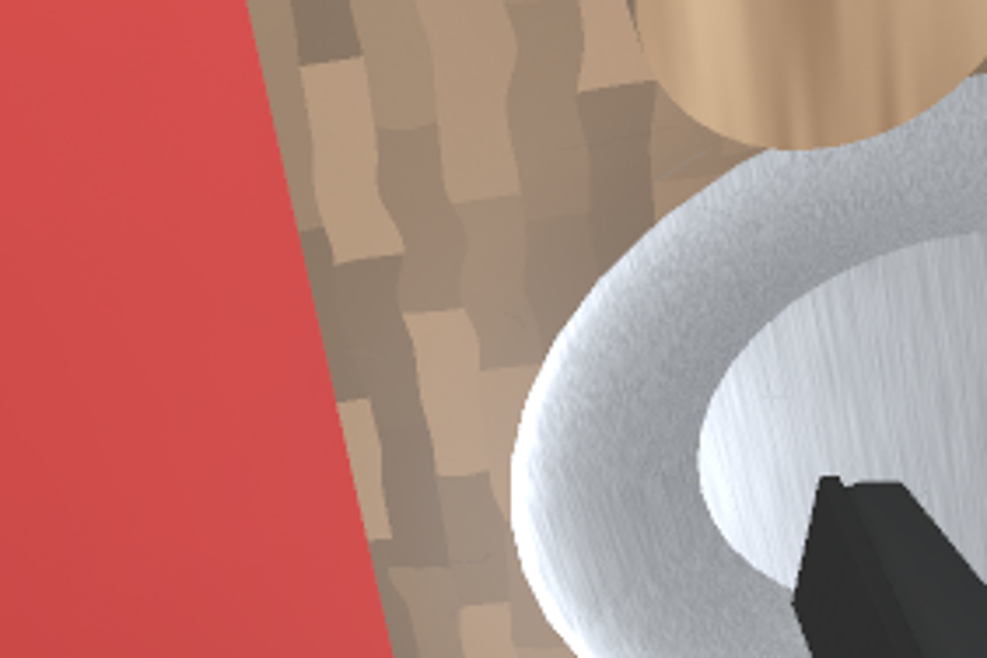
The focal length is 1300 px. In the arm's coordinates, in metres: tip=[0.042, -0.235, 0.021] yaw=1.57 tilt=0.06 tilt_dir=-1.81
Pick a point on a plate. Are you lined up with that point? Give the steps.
Plate: pixel (929, 358)
Where the gripper would land: (399, 121)
Error right in the image ≈ 0.087 m
Error up in the image ≈ -0.044 m
Image right, in the arm's axes = (cos(yaw), sin(yaw)) = (cos(1.57), sin(1.57)) = (0.001, 1.000)
Image up, in the arm's axes = (-sin(yaw), cos(yaw)) = (-1.000, 0.001)
Move = error right · image right + error up · image up = 0.087 · (0.001, 1.000) + (-0.044) · (-1.000, 0.001) = (0.044, 0.087) m
Goal = tip + move = (0.042, -0.235) + (0.044, 0.087) = (0.086, -0.148) m
Length of the move = √(0.044² + 0.087²) = 0.097 m
Lined up (within 0.02 m)? 0.097 ≥ 0.02, so no
